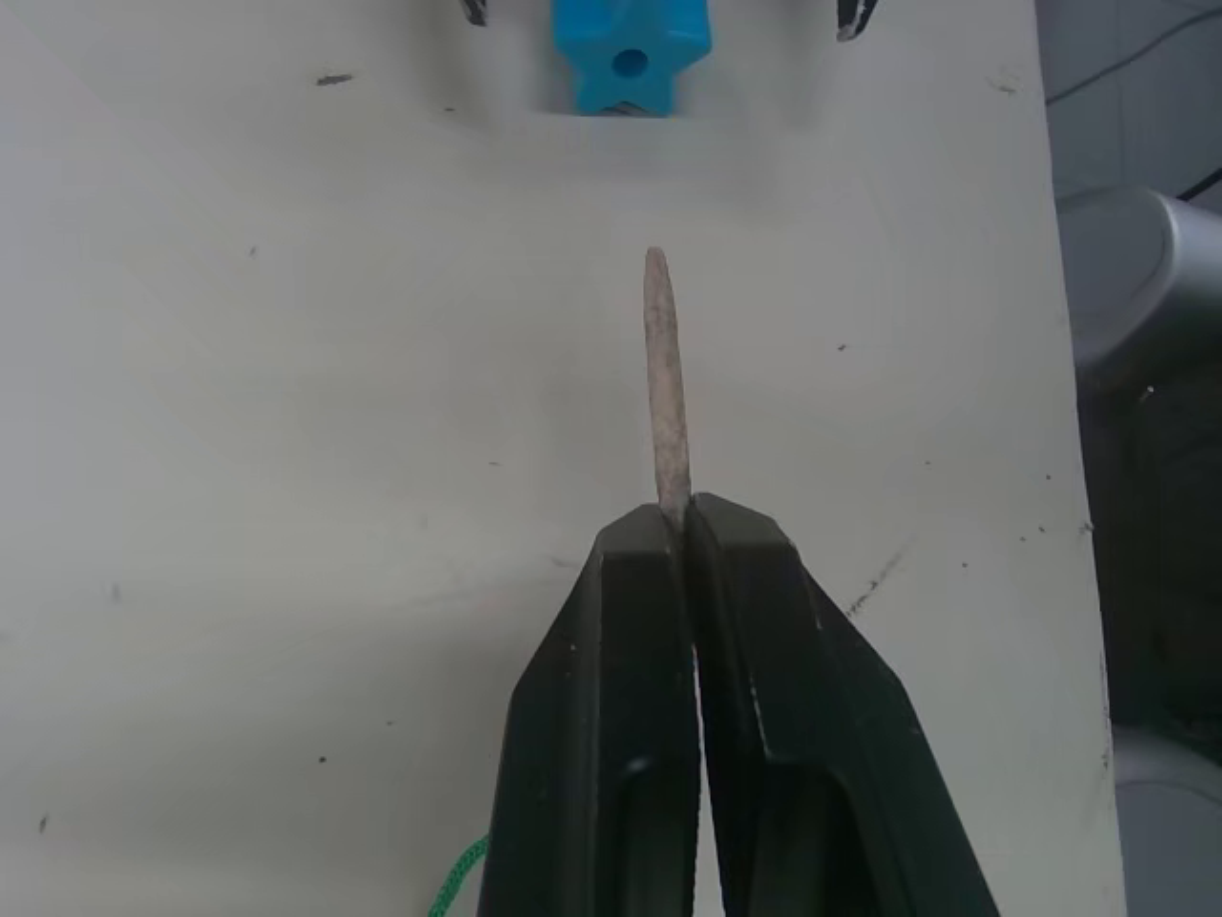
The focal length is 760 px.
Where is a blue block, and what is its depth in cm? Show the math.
Pixel: (625, 48)
Edge pixels: (568, 57), (699, 57)
Size in pixels = 699 - 568 = 131 px
Actual size ≈ 2.6 cm
Distance = focal length · actual size / size in pixels = 760 · 2.6 / 131 = 15.1 cm
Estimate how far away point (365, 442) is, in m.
0.131
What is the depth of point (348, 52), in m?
0.164
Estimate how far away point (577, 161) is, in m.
0.158
